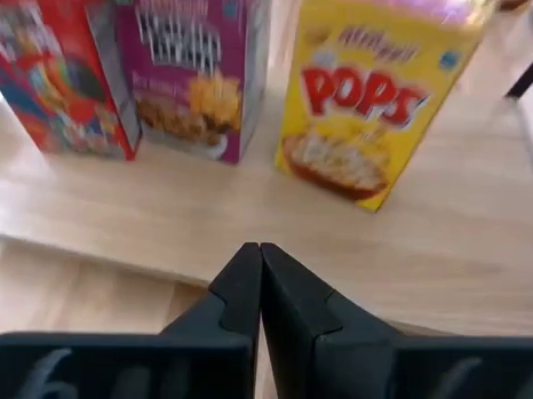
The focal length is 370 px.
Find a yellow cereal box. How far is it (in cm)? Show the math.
Location: (388, 39)
Endpoints: (296, 38), (441, 104)
Apparent size = √((441 - 296)² + (104 - 38)²) = 159 px
Physical size ≈ 7.4 cm
Distance from the camera = focal length × physical size / apparent size = 370 × 7.4 / 159 = 17.2 cm
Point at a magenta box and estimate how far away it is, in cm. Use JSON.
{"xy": [192, 29], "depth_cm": 18.2}
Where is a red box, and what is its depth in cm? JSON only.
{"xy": [37, 29], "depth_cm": 18.4}
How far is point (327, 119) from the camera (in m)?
0.205
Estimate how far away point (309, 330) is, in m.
0.061
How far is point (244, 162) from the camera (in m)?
0.259
